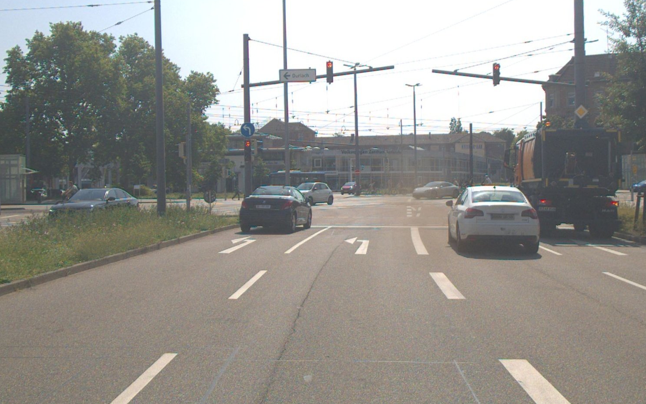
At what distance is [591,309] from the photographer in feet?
28.7

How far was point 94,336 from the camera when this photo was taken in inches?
278

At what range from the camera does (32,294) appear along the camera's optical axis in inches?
379

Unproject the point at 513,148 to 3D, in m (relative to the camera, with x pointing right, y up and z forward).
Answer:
(6.85, 1.85, 25.07)

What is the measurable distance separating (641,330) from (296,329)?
370 centimetres

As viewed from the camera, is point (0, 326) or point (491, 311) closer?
point (0, 326)

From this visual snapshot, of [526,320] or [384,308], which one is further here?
[384,308]

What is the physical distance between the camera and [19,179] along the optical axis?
63676mm

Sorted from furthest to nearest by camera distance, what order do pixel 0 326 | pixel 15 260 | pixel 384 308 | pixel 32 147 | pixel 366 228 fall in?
pixel 32 147
pixel 366 228
pixel 15 260
pixel 384 308
pixel 0 326

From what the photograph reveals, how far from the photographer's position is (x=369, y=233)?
21.7 metres

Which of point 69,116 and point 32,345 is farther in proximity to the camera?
point 69,116

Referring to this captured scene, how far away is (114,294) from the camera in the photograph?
31.5 feet

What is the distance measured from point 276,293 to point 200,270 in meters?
2.92

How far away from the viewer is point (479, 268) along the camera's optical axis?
12684 millimetres

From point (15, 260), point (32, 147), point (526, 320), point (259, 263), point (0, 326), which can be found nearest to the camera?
point (0, 326)

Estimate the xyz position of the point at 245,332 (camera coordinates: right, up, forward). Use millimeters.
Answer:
(-804, -1293, 7376)

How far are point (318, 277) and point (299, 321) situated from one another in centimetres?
351

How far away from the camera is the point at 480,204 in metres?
15.3

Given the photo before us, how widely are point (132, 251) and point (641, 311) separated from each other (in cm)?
956

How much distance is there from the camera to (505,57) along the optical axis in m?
29.0

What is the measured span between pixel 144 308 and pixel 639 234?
51.7 feet

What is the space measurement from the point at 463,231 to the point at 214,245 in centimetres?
601

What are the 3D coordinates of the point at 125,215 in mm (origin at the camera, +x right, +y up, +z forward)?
(-5347, -342, 19126)
